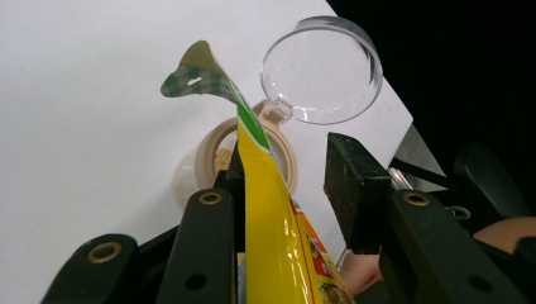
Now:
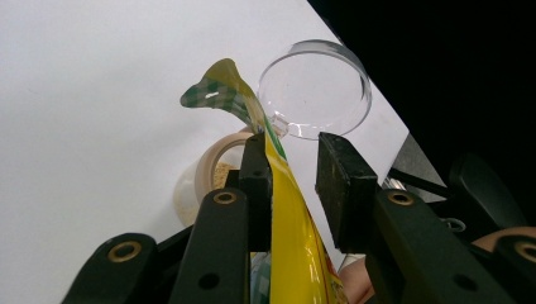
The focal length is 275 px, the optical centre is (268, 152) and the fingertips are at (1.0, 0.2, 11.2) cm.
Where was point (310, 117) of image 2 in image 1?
[316, 100]
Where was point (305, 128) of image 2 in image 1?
[310, 112]
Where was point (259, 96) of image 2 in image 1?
[263, 77]
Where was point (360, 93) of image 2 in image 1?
[369, 74]
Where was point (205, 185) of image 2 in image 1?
[205, 171]
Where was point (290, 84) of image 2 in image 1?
[295, 64]
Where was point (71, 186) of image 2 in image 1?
[67, 170]
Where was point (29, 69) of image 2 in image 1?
[19, 46]
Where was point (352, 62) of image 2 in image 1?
[362, 40]
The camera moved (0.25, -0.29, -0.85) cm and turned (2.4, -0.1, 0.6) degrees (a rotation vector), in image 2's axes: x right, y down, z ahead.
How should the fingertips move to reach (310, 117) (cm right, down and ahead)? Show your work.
Match in image 1: (316, 100)
Lens distortion: small
Corrected for the turn = (316, 100) rotated by (-2.4, 0.1, -0.6) degrees = (316, 111)
Disparity in x = 316 - 310 = 6 px, too small to triangulate
Depth ≈ 21.6 cm
Right of the camera = (x - centre x) × depth / focal length = (310 - 268) × 21.6 / 275 = 3.3 cm
Down from the camera = (y - centre y) × depth / focal length = (117 - 152) × 21.6 / 275 = -2.7 cm
From the fingertips = (right, down, depth) - fingertips = (3.3, -2.7, 21.6) - (1.0, 0.2, 11.2) = (2.3, -2.9, 10.4) cm
Would the fingertips close on that exact spot? no
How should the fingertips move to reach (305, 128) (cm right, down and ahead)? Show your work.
Match in image 1: (310, 112)
Lens distortion: small
Corrected for the turn = (310, 112) rotated by (-2.4, 0.1, -0.6) degrees = (310, 123)
Disparity in x = 310 - 305 = 5 px, too small to triangulate
Depth ≈ 22.1 cm
Right of the camera = (x - centre x) × depth / focal length = (305 - 268) × 22.1 / 275 = 3.0 cm
Down from the camera = (y - centre y) × depth / focal length = (128 - 152) × 22.1 / 275 = -1.9 cm
From the fingertips = (right, down, depth) - fingertips = (3.0, -1.9, 22.1) - (1.0, 0.2, 11.2) = (2.0, -2.1, 10.9) cm
Would the fingertips close on that exact spot? no
